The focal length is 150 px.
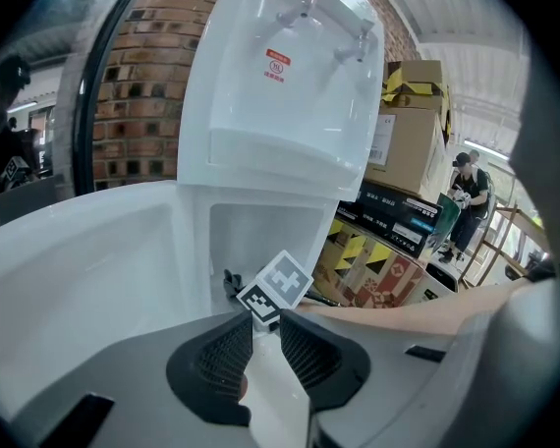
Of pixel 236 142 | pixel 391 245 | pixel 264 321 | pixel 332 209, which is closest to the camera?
pixel 236 142

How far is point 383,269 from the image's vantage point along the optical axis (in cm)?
34.6

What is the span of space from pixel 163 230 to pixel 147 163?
0.394 metres

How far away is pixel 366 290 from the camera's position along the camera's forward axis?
0.376 m

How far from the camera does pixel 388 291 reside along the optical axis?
1.080 feet

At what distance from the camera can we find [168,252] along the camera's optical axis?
139 mm

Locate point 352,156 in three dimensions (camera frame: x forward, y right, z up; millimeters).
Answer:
(232, 124, 115)

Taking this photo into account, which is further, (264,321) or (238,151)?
(264,321)

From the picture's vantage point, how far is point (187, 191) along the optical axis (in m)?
0.137

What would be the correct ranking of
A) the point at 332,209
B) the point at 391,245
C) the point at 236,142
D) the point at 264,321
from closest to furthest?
the point at 236,142 → the point at 264,321 → the point at 332,209 → the point at 391,245

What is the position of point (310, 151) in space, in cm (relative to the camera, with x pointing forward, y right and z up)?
(14.4, 3.2, 7.4)

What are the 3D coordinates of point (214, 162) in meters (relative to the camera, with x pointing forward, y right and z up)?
(0.126, -0.060, 0.058)

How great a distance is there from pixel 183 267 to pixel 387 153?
1.629ft

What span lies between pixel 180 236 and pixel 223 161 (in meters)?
0.094

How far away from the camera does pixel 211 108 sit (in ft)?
0.347

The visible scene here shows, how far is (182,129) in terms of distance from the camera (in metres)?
0.102

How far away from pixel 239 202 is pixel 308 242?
0.625 feet

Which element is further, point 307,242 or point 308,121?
point 307,242

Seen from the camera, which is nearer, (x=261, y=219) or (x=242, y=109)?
(x=242, y=109)

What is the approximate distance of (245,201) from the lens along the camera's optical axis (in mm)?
190

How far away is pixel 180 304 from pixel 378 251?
456 millimetres

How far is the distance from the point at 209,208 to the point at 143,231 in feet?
0.263

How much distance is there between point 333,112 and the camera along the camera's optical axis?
7.84 inches
